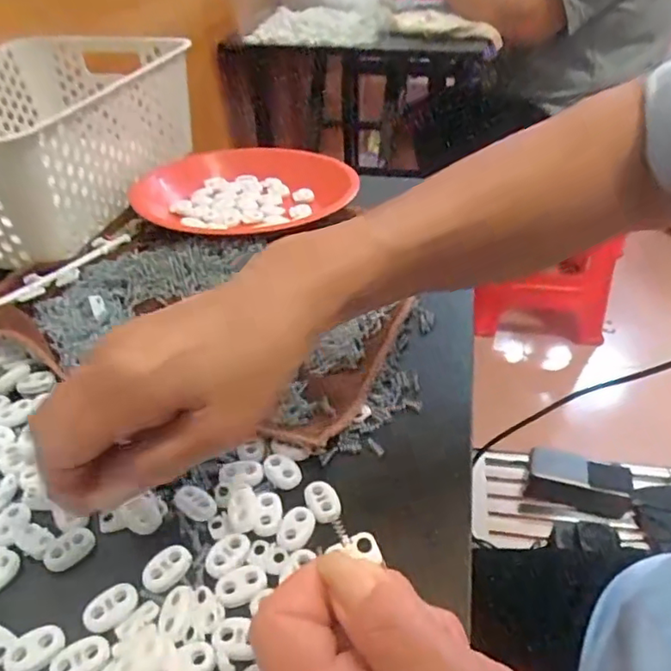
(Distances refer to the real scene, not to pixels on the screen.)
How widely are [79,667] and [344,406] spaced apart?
17.5 centimetres

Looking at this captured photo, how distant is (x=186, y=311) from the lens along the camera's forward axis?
0.810 feet

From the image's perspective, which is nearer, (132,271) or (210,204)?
(132,271)

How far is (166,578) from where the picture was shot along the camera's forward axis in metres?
0.26

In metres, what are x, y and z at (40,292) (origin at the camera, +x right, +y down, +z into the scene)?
(-0.219, -0.032, 0.427)

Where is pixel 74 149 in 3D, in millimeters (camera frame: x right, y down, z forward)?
(-330, -235, 724)

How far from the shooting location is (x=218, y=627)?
0.24 meters

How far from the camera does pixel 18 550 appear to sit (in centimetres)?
26.9

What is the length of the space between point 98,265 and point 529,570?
57.9cm

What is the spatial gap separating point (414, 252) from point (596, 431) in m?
0.72

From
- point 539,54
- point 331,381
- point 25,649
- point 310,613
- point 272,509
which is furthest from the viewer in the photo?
point 539,54

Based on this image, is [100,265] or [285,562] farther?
[100,265]

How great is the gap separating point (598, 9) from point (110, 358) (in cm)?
122.6

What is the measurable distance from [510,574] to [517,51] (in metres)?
0.95

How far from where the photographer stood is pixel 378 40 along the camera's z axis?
1137mm

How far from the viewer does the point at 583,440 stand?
86.3 centimetres

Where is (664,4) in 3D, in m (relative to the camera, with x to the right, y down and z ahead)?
(0.657, -0.660, 1.145)

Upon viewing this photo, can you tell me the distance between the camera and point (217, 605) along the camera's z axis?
242mm

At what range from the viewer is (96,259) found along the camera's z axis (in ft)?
1.53

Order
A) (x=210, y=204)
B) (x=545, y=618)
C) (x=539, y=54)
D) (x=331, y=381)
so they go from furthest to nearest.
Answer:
(x=539, y=54)
(x=545, y=618)
(x=210, y=204)
(x=331, y=381)

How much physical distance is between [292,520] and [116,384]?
11.2cm

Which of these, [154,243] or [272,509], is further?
[154,243]

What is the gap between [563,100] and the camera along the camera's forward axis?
122.3 cm
